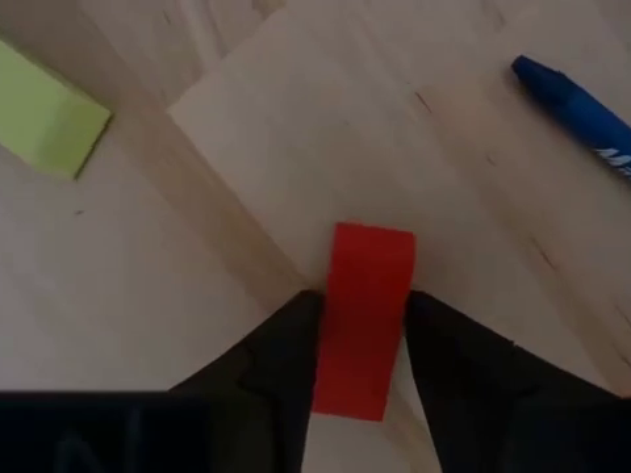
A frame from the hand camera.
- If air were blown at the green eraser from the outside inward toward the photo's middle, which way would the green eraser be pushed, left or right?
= right
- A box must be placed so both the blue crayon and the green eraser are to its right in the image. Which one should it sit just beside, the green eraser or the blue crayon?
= the green eraser
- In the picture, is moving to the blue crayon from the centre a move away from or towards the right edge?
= towards
